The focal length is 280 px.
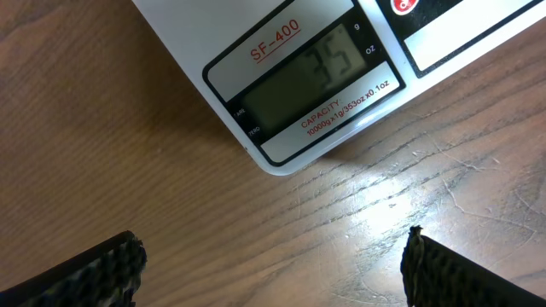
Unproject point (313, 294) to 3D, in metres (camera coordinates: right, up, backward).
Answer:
(0.023, -0.085, -0.167)

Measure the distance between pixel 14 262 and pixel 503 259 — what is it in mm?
309

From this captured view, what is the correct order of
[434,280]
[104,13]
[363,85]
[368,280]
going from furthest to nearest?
[368,280] > [104,13] > [363,85] > [434,280]

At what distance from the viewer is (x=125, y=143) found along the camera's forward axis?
156mm

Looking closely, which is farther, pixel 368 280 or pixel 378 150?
pixel 368 280

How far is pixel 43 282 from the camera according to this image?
6.1cm

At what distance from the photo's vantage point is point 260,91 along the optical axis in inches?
4.68

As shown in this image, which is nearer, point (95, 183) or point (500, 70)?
point (500, 70)

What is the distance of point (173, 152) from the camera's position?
6.06 inches

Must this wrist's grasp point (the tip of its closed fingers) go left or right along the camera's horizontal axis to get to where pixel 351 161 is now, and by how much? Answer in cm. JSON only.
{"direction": "right", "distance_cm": 4.0}

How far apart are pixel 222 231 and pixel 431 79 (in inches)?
5.21

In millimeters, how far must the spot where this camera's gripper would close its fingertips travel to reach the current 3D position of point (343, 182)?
66

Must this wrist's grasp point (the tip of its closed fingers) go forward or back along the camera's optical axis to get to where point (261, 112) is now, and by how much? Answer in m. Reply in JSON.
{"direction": "forward", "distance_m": 0.027}

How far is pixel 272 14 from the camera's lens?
0.354ft

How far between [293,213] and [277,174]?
3.3 centimetres

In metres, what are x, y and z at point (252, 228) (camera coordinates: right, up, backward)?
(-0.013, -0.043, -0.160)

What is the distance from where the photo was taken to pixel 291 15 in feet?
0.353

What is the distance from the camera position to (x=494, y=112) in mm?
127

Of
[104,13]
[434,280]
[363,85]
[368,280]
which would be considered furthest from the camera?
[368,280]

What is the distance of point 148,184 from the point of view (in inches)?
6.37

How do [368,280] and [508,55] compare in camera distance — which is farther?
[368,280]

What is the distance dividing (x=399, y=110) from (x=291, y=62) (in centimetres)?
5.9

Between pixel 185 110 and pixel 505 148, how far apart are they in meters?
0.159

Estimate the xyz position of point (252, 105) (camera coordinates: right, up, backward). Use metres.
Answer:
(-0.010, 0.021, -0.121)

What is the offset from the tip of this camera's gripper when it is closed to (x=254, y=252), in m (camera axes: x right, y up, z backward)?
(-0.011, -0.025, -0.070)

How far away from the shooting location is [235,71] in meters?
0.117

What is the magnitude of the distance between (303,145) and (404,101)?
0.154 feet
